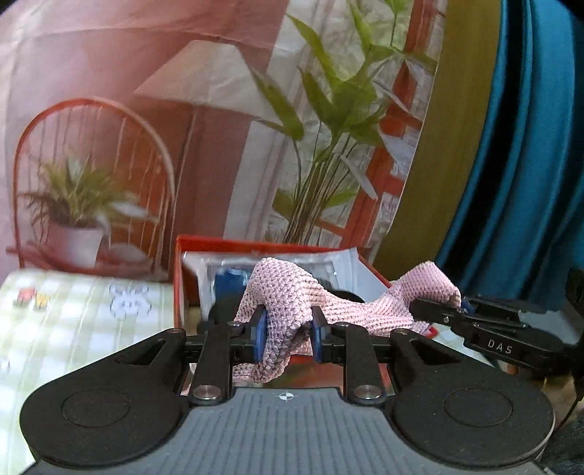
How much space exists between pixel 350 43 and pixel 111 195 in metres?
0.53

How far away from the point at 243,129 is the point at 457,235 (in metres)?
0.65

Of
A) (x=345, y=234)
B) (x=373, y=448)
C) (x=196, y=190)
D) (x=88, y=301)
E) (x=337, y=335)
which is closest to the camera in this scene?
(x=373, y=448)

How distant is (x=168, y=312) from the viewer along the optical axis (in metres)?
0.38

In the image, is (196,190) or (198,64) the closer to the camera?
(198,64)

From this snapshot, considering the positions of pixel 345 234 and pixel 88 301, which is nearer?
pixel 88 301

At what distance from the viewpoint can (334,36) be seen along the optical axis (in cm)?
39.2

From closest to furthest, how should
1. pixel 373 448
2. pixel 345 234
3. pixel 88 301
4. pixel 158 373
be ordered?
pixel 373 448 < pixel 158 373 < pixel 88 301 < pixel 345 234

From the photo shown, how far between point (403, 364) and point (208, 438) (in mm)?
60

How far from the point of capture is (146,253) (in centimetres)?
49.3

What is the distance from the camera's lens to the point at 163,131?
1.300 feet

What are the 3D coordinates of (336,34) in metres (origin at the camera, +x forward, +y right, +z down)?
(0.390, 0.094, -0.395)

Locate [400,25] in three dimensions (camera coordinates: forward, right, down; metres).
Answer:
(0.397, 0.244, -0.470)

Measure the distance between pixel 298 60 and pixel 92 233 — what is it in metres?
0.50

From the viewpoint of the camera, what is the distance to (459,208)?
0.67m

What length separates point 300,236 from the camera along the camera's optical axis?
60.1 centimetres

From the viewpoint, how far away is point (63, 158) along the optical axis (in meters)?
0.35

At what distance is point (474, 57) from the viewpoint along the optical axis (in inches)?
18.49

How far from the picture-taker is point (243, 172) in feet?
1.60

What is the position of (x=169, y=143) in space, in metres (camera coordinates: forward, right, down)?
(0.410, -0.199, -0.172)

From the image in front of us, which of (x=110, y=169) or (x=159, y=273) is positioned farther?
(x=159, y=273)

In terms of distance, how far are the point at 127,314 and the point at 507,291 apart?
0.72 m

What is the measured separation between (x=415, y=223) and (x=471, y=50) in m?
0.54
